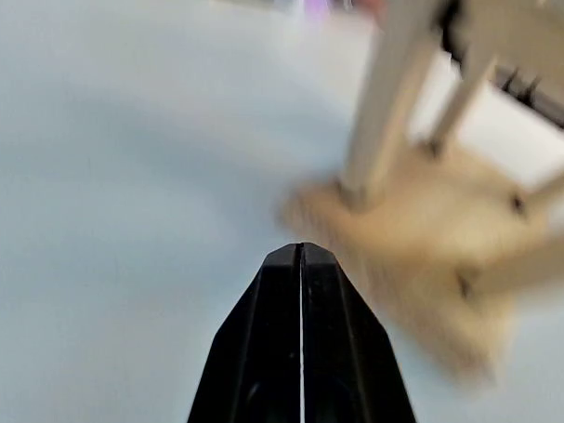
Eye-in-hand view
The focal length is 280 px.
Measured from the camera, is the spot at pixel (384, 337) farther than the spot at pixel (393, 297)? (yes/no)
no
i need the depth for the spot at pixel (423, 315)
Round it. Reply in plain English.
Looking through the camera, the spot at pixel (423, 315) is about 0.14 m away.
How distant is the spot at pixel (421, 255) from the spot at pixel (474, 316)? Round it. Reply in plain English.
The spot at pixel (421, 255) lies at a distance from the spot at pixel (474, 316) of about 0.04 m.
